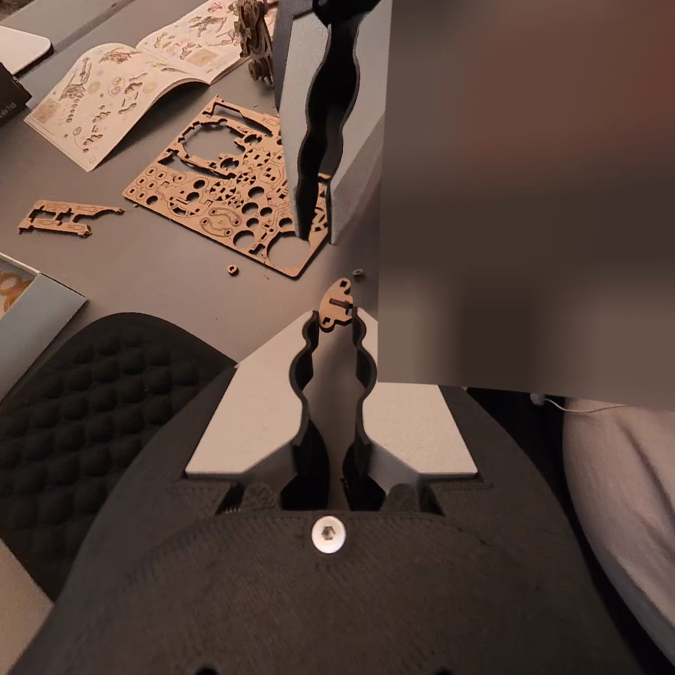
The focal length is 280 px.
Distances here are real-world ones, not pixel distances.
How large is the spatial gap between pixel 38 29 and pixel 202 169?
421 millimetres

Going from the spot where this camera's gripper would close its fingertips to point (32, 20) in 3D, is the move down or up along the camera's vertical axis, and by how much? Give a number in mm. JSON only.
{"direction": "up", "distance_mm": 429}

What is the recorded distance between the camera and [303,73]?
138 millimetres

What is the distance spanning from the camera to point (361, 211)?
14.2 centimetres

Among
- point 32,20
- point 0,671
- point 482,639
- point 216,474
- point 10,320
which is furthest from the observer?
point 32,20

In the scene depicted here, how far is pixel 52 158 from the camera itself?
27.1 cm

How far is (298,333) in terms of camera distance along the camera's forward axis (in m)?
0.11

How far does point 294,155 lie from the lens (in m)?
0.14

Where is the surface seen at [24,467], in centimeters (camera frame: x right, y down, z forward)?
(-15.9, 6.6, 14.4)

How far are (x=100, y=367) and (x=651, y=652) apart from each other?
42.6cm

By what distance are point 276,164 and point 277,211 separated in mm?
50

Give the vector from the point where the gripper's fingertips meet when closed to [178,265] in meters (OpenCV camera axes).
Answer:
(-0.116, -0.038, 0.055)

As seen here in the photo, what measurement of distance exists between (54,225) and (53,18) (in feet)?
1.37

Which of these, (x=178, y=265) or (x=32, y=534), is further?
(x=178, y=265)

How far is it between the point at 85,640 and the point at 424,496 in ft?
0.20

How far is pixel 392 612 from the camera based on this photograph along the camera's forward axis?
0.04m

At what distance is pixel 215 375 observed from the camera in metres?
0.15

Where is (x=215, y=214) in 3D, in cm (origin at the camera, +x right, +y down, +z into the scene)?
(-9.4, -9.5, 21.9)

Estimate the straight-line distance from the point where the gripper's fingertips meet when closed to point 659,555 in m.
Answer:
0.24

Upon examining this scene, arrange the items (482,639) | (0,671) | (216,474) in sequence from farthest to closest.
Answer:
(0,671), (216,474), (482,639)

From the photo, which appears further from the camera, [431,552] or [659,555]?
[659,555]

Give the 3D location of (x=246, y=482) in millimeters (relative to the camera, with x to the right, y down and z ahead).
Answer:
(-20, 33, 64)

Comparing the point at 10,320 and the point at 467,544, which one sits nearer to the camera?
the point at 467,544

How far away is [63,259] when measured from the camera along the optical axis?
0.22 m

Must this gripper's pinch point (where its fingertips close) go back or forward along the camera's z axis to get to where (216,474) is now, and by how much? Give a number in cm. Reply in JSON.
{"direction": "back", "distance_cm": 8.9}

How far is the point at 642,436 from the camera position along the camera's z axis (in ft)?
0.58

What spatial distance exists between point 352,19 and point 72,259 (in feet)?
0.81
